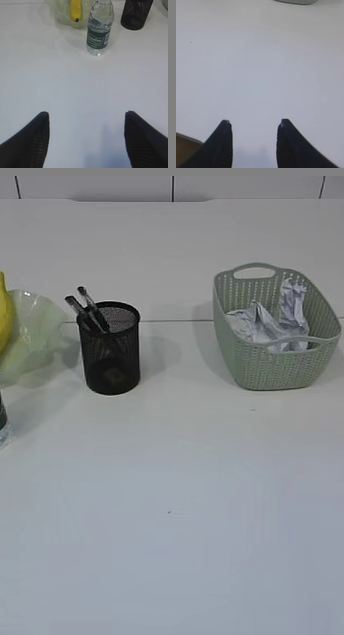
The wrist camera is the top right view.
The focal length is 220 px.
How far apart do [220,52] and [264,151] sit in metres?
0.22

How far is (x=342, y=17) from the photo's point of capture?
1.654ft

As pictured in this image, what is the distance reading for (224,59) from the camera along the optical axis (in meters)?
0.44

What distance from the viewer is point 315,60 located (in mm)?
430

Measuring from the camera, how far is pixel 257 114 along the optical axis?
0.37m

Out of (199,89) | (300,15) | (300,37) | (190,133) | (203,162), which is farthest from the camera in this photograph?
(300,15)

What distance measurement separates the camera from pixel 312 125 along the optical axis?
13.85 inches

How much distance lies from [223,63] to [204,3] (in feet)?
0.70

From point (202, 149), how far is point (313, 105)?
307 mm

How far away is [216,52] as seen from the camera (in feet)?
1.48

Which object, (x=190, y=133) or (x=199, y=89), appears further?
(x=199, y=89)

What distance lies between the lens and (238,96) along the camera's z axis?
38.8 cm

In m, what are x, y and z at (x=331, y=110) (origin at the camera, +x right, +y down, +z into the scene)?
(0.117, 0.044, 0.365)

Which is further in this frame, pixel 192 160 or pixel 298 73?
pixel 298 73

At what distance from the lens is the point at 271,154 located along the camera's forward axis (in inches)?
12.88

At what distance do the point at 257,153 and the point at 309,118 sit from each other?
100 mm

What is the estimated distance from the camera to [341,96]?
1.250 ft

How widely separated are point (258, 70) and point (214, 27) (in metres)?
0.16

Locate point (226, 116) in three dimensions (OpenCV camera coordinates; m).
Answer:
(-0.056, 0.054, 0.366)

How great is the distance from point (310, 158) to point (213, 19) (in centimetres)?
48.4

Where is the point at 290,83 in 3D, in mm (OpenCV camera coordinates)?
(56, -1, 400)

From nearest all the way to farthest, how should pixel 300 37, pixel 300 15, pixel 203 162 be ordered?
pixel 203 162 → pixel 300 37 → pixel 300 15
